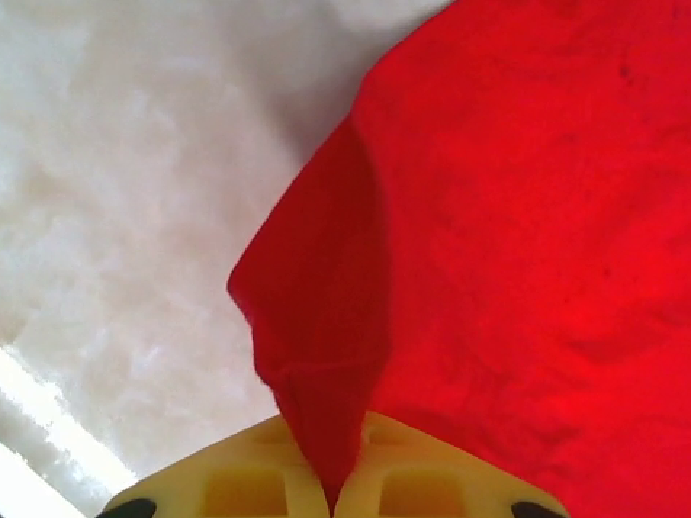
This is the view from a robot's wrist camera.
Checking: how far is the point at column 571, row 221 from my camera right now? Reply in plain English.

Somewhere near 25.2 cm.

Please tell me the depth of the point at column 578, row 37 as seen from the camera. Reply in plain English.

23.1 cm.

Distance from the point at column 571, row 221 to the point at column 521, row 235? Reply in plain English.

approx 2.5 cm

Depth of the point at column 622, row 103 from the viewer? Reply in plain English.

Somewhere near 24.6 cm.

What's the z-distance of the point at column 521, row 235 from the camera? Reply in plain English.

It's 24.5 cm away.

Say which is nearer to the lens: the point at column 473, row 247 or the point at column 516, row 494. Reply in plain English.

That would be the point at column 516, row 494.

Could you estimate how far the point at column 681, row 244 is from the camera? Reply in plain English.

27.6 cm.

